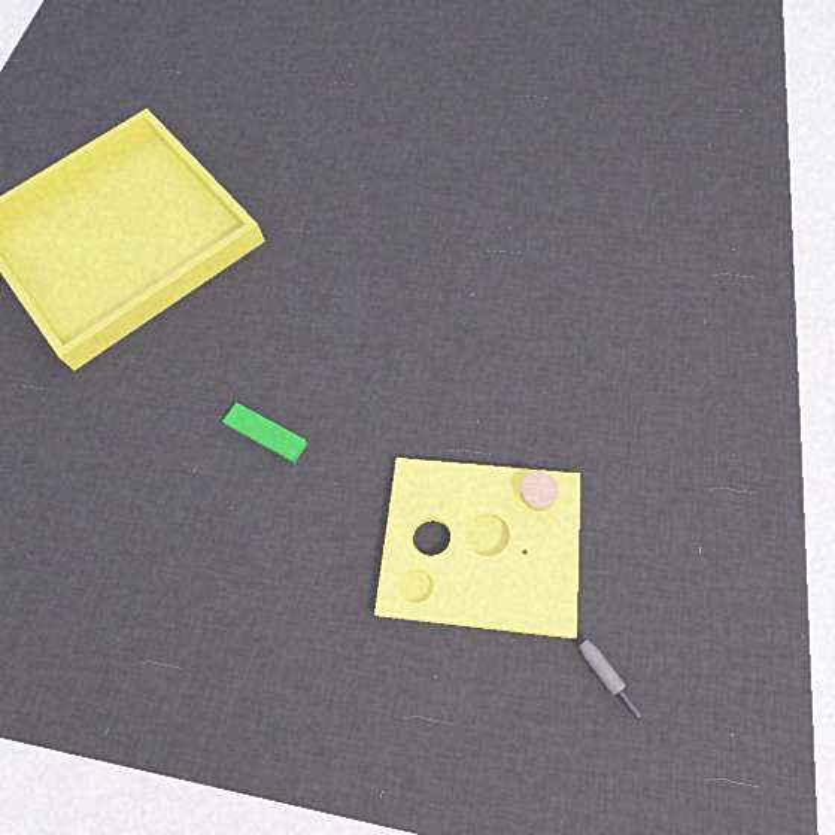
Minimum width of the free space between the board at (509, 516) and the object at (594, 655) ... 0.005 metres
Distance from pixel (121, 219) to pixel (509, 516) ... 0.423 metres
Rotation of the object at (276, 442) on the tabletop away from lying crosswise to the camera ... 30°
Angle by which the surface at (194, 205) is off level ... 0°
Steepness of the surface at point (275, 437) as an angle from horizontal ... 1°
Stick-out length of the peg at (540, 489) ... 0.011 metres
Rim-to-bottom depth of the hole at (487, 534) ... 0.008 metres
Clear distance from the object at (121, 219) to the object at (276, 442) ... 0.116 metres
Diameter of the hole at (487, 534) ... 0.029 metres
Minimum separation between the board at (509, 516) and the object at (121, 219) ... 0.230 metres
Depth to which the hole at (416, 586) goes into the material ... 0.005 metres
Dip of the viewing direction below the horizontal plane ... 65°
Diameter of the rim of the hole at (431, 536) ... 0.026 metres
